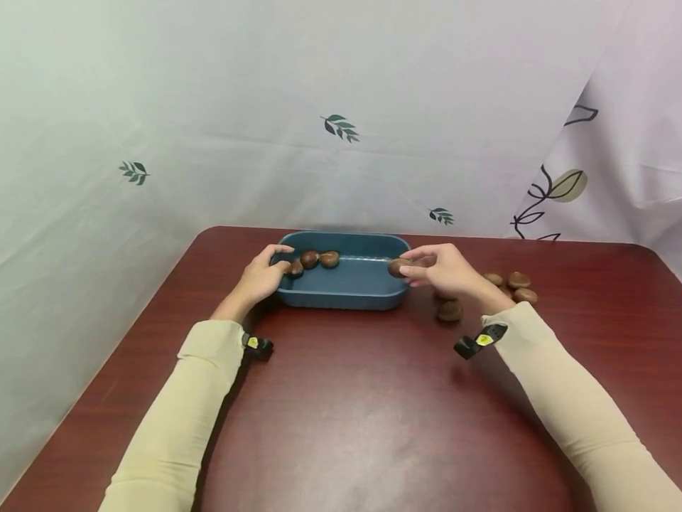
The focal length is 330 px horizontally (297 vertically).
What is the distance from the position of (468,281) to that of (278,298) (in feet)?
1.11

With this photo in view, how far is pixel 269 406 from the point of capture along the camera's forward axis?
46.2 centimetres

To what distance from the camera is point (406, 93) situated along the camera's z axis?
1.575 ft

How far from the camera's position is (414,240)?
70.5cm

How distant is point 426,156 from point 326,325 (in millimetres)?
369

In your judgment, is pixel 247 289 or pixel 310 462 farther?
pixel 247 289

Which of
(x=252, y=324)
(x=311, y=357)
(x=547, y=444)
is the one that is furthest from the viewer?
(x=252, y=324)

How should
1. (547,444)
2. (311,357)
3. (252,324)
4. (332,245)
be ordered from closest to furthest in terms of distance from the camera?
(547,444) < (311,357) < (252,324) < (332,245)

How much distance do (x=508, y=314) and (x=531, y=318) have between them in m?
0.03

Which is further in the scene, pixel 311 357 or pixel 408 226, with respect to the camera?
pixel 408 226

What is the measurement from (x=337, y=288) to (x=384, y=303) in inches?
3.76

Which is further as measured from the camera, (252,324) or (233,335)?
(252,324)

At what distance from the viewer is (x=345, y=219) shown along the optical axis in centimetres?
71.0

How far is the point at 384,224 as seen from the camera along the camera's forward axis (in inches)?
27.54

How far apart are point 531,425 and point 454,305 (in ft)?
0.71

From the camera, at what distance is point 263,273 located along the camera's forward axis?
0.53 m

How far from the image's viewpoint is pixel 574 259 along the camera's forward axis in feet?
2.06

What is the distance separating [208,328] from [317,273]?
23.1 centimetres

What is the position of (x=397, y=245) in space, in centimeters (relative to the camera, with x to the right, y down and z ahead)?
(10.6, -2.2, 60.9)

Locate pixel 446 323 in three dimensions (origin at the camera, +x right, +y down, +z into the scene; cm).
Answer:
(18.2, 12.9, 54.6)

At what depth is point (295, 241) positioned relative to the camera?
2.055ft

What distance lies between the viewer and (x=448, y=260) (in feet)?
1.44

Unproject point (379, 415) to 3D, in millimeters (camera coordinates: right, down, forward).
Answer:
(52, 239, 437)
